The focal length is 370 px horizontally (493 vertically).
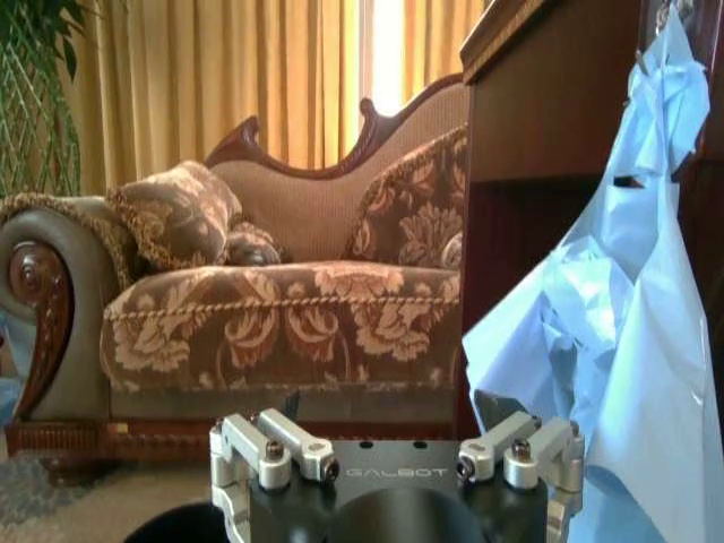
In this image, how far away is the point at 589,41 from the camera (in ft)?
1.015

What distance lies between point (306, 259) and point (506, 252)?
1.224m

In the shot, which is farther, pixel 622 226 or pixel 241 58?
pixel 241 58

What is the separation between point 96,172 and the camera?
2.315 meters

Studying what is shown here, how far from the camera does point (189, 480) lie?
109.6cm

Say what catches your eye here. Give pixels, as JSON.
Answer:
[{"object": "bag", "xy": [615, 339]}]

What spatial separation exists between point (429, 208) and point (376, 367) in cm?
74.7

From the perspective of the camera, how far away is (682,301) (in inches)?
6.89

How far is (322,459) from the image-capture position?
12.7 cm

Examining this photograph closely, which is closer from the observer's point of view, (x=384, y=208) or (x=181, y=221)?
(x=181, y=221)

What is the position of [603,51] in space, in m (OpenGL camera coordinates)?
(0.190, 0.136, -0.290)

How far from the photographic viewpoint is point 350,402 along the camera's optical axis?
3.331 ft

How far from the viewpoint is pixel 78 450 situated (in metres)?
1.000

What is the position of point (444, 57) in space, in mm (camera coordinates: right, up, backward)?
(500, 1060, -2338)

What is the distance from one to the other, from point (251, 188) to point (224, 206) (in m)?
0.335

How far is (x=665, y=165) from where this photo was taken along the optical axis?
0.202 metres

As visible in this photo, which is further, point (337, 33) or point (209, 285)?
point (337, 33)

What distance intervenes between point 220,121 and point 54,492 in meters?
1.773
